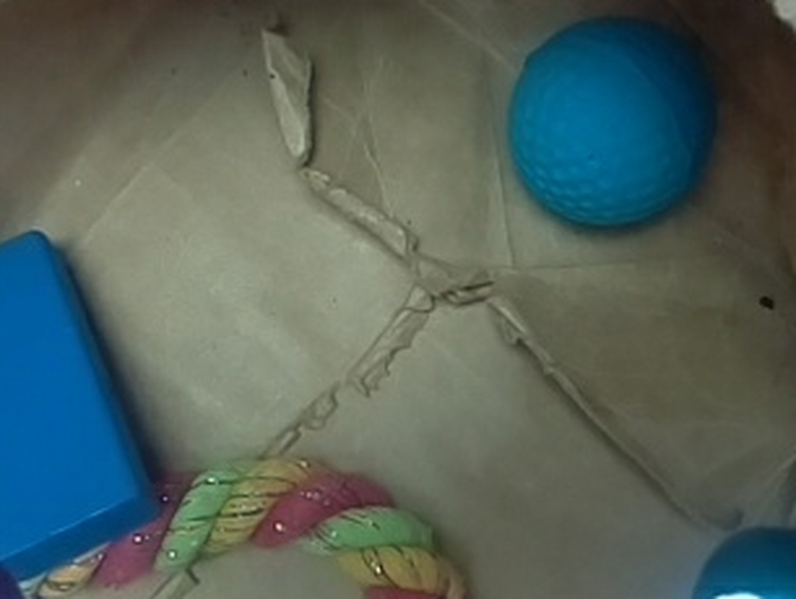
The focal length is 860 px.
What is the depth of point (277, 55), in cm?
16.6
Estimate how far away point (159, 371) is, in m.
0.179
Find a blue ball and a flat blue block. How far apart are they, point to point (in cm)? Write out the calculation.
Blue ball: pixel (615, 126), depth ≈ 15.7 cm
Flat blue block: pixel (24, 402), depth ≈ 15.4 cm
Gap across the image ≈ 11.9 cm
Depth gap = 15.7 - 15.4 = 0.3 cm
Straight-line distance = sqrt(gap across the image^2 + depth gap^2) = sqrt(11.9^2 + 0.3^2) = 11.9 cm
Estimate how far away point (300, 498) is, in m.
0.160
